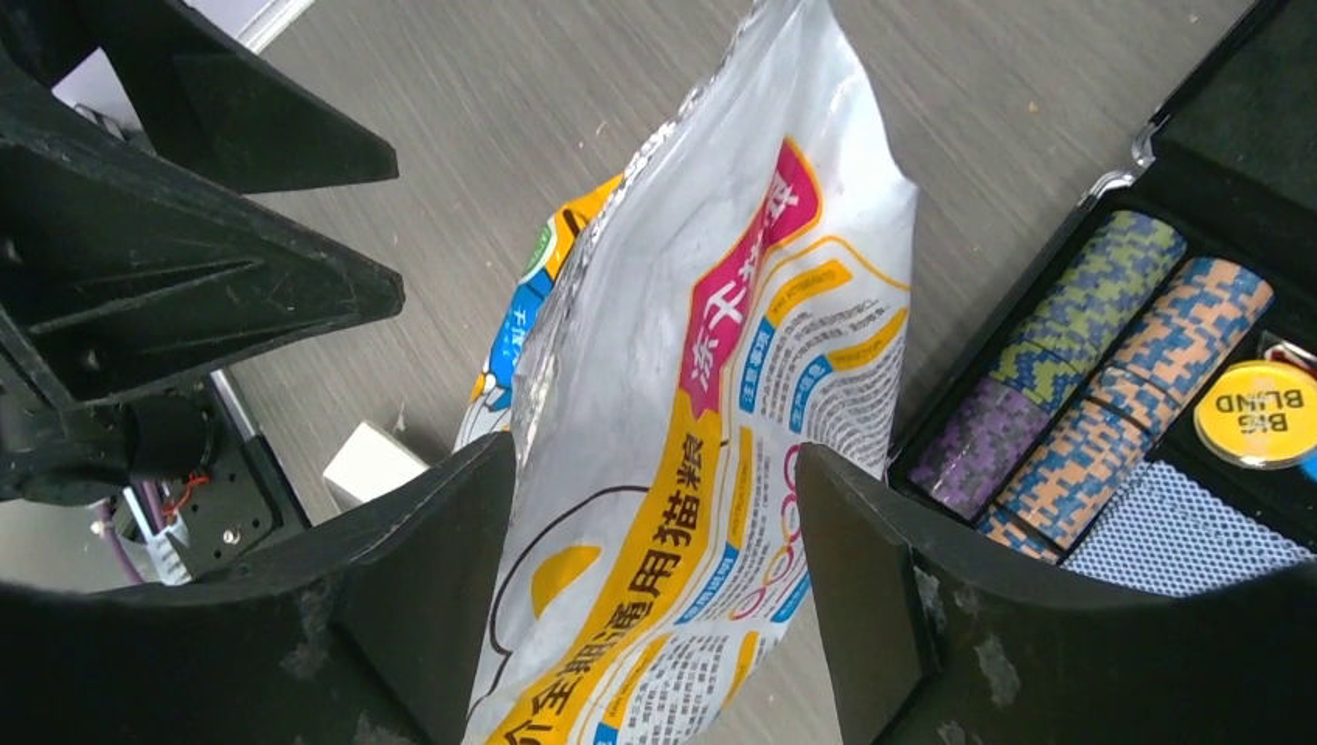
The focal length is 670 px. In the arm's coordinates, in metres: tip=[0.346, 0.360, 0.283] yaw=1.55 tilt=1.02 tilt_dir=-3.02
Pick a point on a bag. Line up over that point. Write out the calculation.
Bag: pixel (710, 356)
Spot straight below the gripper: (685, 452)
Offset right in the image ≈ 0.006 m
Offset up in the image ≈ 0.027 m
Image right, in the arm's axes = (cos(yaw), sin(yaw)) = (cos(1.55), sin(1.55)) = (0.021, 1.000)
Image up, in the arm's axes = (-sin(yaw), cos(yaw)) = (-1.000, 0.021)
Move = offset right × image right + offset up × image up = 0.006 × (0.021, 1.000) + 0.027 × (-1.000, 0.021) = (-0.027, 0.007) m
New position = tip + move = (0.346, 0.360) + (-0.027, 0.007) = (0.319, 0.367) m
Distance to move = √((-0.027)² + 0.007²) = 0.028 m
Already lined up (within 0.02 m)? 0.028 ≥ 0.02, so no
